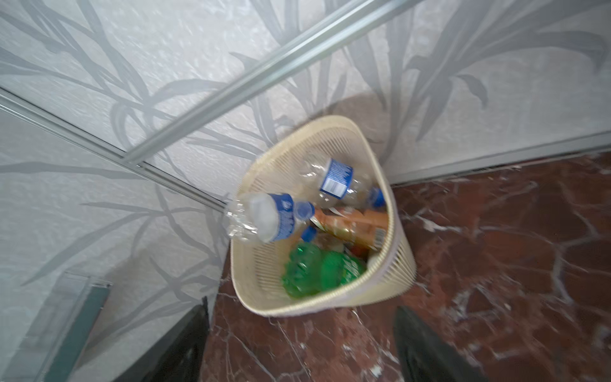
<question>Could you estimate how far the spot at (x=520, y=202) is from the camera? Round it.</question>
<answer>It's about 39 centimetres away.</answer>
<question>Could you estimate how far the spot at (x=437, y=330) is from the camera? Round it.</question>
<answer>It's about 39 centimetres away.</answer>
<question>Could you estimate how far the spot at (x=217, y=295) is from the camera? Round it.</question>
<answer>It's about 75 centimetres away.</answer>
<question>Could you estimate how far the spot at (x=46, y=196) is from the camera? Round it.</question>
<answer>It's about 52 centimetres away.</answer>
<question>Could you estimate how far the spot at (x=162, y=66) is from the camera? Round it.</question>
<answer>It's about 38 centimetres away.</answer>
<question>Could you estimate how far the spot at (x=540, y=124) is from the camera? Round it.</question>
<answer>It's about 38 centimetres away.</answer>
